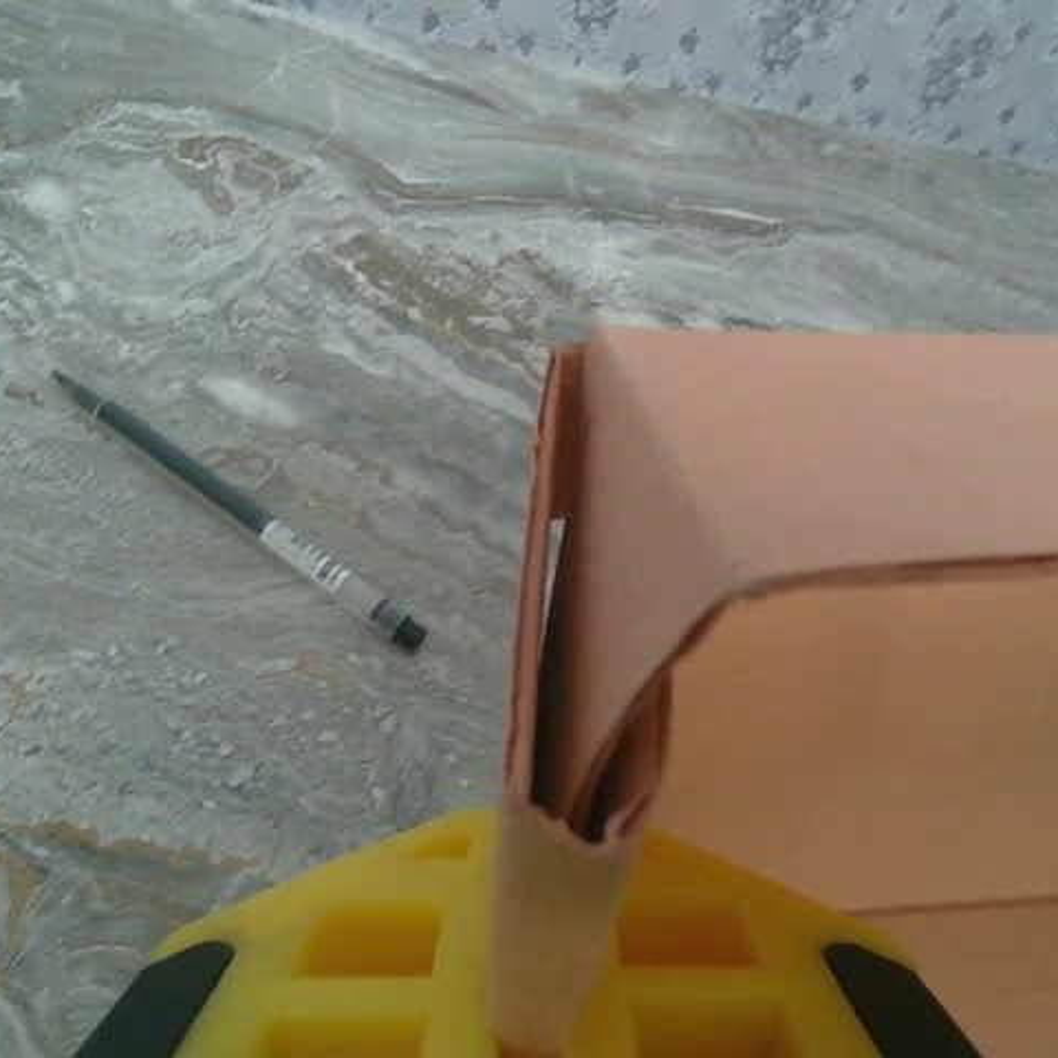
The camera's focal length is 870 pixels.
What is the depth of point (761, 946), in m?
0.062
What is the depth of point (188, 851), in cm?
19.3
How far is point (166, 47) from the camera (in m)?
0.365
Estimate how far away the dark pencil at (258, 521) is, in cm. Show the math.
Physical span ≈ 13.3 cm
Edges: (54, 371), (421, 642)
Span in the image = √((421 - 54)² + (642 - 371)²) = 456 px
Depth = focal length × physical span / span in the image = 870 × 13.3 / 456 = 25.4 cm
